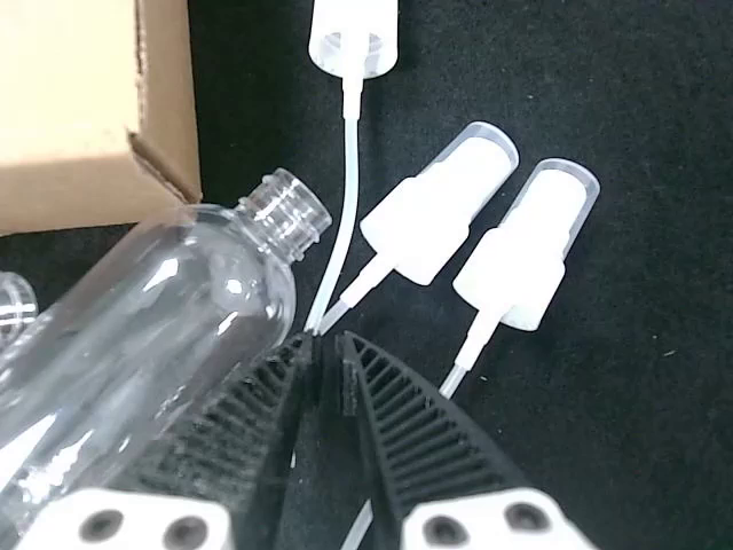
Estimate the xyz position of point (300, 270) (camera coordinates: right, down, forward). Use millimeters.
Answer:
(-16, 1, 139)

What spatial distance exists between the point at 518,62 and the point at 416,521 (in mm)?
125

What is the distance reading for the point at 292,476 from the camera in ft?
0.442

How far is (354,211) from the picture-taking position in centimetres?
13.9

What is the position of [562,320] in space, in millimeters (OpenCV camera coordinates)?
(55, 14, 141)

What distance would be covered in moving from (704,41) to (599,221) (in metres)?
0.063

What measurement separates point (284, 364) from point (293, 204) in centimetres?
3.7

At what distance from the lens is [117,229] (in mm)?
141

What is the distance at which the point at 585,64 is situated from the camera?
0.148m

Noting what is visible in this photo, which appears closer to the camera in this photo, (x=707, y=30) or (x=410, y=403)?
(x=410, y=403)

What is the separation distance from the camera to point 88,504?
0.249 feet

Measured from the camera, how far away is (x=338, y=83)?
0.144m

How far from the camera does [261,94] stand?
14.2 cm

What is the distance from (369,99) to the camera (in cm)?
14.4

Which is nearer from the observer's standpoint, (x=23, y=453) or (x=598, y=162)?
(x=23, y=453)

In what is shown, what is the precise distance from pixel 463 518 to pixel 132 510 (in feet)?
0.156

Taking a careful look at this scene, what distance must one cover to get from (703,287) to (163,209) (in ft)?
0.478

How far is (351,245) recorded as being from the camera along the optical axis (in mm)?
141

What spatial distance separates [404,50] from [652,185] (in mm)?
79

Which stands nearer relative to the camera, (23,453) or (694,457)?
(23,453)

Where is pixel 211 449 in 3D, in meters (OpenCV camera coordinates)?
(-0.026, 0.032, 0.091)
